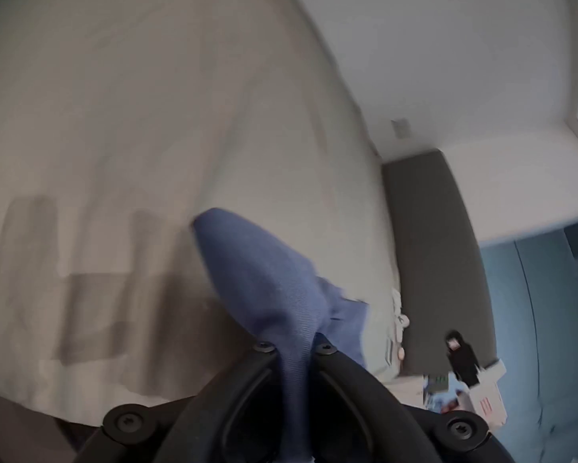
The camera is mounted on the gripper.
(1) Compute the depth difference, the spot at 206,198 minus the spot at 165,264.
Solution: Approximately 2.1 inches.
(2) Which is farther from the spot the photo was taken from, the spot at 476,247 or the spot at 138,143?
Solution: The spot at 476,247.
(3) Range to the spot at 176,164?
Solution: Approximately 7.9 inches.
(4) Looking at this photo, is the spot at 388,206 or the spot at 218,172 farther from where the picture was taken?
Solution: The spot at 388,206.
